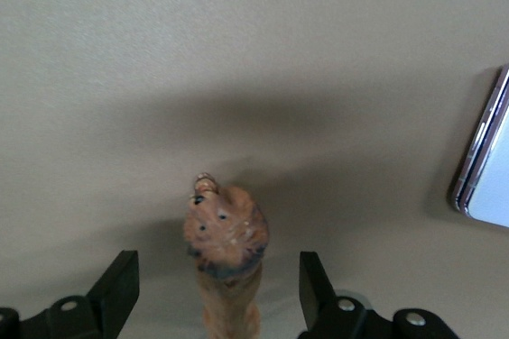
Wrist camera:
Q: lateral offset of the lion statue near (225, 261) from the end effector's fingertips. In centimeters, please. Should be 0.5 cm right.
Is the lion statue near (225, 261) higher or lower than the gripper's aim point in the wrist camera, and by what distance? In centimeters, please. Offset is 2.0 cm up.
How far is the lion statue near (225, 261) from where the picture was taken? In centimeters, please. About 12.5 cm from the camera.
